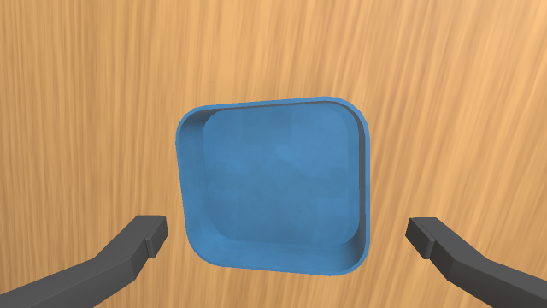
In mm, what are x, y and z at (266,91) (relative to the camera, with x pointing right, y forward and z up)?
(-7, 247, 64)

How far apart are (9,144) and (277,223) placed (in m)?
0.390

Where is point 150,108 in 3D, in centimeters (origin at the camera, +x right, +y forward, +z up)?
(-14.1, 28.0, 5.3)

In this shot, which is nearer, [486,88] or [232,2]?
[486,88]

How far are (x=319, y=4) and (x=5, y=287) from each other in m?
0.615

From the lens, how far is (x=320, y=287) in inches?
10.60

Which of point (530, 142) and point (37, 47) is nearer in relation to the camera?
point (530, 142)

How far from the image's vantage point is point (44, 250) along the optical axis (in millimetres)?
358

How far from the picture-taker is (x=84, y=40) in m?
0.285

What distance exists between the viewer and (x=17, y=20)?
30.1 centimetres

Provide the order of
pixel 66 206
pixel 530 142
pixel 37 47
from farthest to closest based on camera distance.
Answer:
pixel 66 206, pixel 37 47, pixel 530 142

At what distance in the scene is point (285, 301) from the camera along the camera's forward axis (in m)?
0.282

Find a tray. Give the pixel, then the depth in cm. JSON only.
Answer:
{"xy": [277, 185], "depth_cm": 25.8}

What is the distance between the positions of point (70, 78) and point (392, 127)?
0.373m

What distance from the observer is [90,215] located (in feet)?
1.073

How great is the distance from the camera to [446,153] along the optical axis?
22.0cm

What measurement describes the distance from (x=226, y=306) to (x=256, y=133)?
0.221 m

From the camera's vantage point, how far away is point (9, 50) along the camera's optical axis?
0.312m
